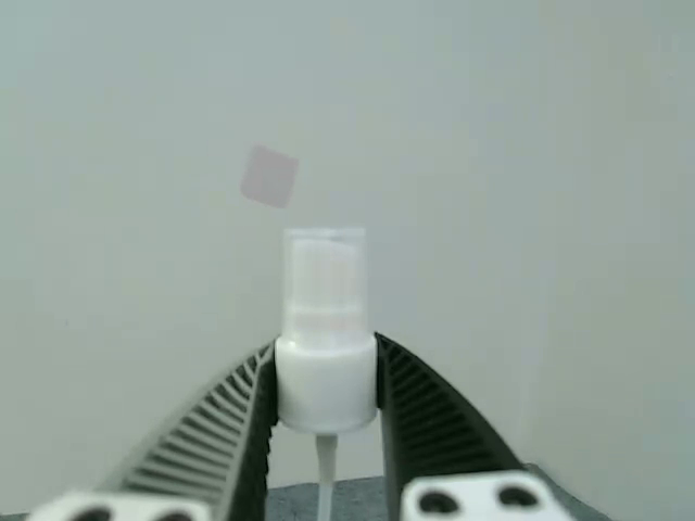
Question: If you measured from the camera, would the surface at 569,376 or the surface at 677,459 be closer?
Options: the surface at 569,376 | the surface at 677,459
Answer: the surface at 677,459

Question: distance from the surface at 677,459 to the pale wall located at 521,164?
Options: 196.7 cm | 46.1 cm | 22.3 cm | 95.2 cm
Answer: 46.1 cm

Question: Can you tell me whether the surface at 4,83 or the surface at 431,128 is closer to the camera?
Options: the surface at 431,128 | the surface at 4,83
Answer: the surface at 4,83

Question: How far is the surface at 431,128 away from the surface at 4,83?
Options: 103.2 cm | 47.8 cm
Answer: 47.8 cm

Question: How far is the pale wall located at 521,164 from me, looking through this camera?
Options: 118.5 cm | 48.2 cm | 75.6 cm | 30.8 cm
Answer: 75.6 cm

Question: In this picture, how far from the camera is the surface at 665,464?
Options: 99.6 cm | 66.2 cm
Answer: 66.2 cm

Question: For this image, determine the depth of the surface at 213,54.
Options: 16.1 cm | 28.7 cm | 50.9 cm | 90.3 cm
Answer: 50.9 cm

